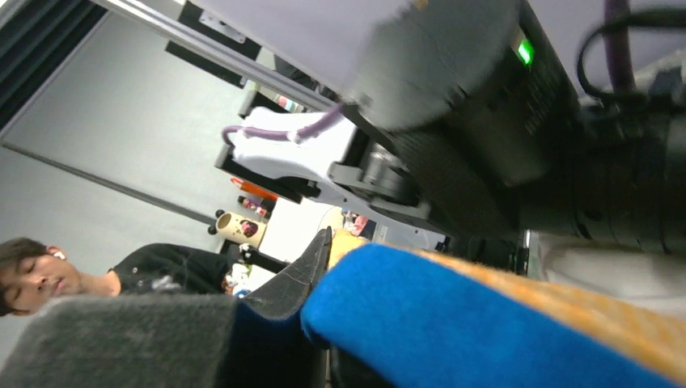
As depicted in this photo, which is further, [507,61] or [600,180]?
[600,180]

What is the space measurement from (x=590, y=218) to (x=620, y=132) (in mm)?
33

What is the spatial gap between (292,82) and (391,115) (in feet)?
2.530

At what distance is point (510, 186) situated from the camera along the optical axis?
139 mm

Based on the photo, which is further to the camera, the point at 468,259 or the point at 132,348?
the point at 468,259

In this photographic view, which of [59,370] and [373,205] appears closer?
[59,370]

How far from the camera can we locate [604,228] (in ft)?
0.433

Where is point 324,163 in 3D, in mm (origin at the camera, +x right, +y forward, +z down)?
(-17, 249, -20)

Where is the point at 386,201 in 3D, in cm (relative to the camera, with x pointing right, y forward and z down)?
(2.1, 20.4, 0.5)

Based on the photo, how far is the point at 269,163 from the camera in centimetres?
32.6

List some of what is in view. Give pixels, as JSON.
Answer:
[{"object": "person", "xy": [41, 271]}]

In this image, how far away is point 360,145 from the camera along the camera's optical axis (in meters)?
0.228

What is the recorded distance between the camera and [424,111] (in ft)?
0.336

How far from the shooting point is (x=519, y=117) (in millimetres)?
108

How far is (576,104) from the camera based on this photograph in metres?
0.133

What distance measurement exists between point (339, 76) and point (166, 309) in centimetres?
77.9

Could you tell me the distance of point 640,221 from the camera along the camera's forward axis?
12.1 centimetres

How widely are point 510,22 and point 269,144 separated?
0.253m
